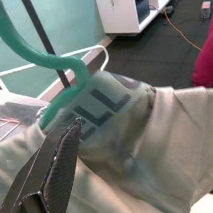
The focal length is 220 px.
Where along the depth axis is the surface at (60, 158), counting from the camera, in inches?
3.2 inches
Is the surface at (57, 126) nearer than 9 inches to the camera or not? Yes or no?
Yes
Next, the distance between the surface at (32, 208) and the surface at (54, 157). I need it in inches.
0.7 inches
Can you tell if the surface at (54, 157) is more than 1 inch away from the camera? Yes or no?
Yes
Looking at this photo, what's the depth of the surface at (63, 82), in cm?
60.8 centimetres
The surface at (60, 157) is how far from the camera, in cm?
8.2 centimetres
